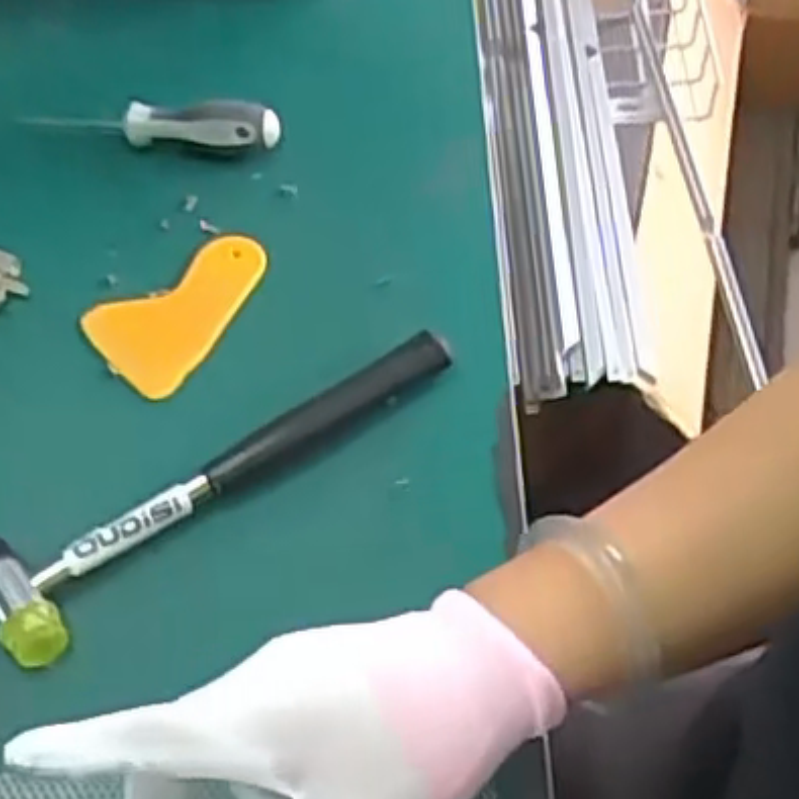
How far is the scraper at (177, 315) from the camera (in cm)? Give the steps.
Edge pixels: (97, 353), (267, 256)
Actual span ~ 10.2 cm
Span in the image = sqrt((267 - 97)**2 + (353 - 256)**2) = 196 px
Focal length ~ 1190 px
Depth = focal length * actual span / span in the image = 1190 * 10.2 / 196 = 61.9 cm
